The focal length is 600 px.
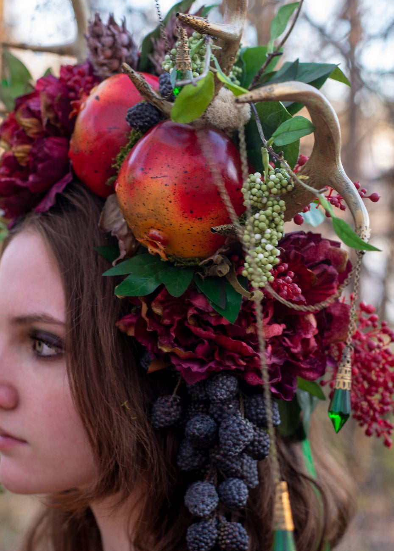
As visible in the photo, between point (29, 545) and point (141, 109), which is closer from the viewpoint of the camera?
point (141, 109)

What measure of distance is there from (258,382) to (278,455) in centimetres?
31

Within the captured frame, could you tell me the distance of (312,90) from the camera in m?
0.83

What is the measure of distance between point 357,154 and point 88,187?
5.19 feet

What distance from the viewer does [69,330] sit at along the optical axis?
1176 millimetres

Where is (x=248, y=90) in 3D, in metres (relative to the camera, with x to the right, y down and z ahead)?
(0.10, -0.35, 1.11)

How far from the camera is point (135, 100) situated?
3.68 feet

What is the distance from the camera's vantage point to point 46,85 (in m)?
1.26

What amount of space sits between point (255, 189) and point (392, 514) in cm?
252

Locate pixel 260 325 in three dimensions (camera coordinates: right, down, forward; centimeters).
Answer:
(9, 7, 83)

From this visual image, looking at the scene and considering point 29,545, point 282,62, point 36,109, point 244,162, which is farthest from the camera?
point 282,62

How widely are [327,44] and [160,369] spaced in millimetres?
1556

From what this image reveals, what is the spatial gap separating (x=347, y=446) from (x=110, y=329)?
177cm

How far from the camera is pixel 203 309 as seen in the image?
105 cm

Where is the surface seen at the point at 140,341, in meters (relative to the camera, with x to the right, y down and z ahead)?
(-0.10, 0.12, 1.11)

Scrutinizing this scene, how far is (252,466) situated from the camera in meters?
1.08

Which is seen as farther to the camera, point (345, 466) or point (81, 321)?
point (345, 466)

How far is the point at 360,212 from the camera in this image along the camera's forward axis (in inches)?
34.8

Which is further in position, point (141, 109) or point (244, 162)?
point (141, 109)

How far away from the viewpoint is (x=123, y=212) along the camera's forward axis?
1.04 metres

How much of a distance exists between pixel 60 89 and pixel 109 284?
0.43 metres

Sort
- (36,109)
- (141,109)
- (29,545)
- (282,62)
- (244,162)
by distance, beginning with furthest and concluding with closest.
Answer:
(282,62)
(29,545)
(36,109)
(141,109)
(244,162)

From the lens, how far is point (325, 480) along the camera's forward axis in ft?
4.76
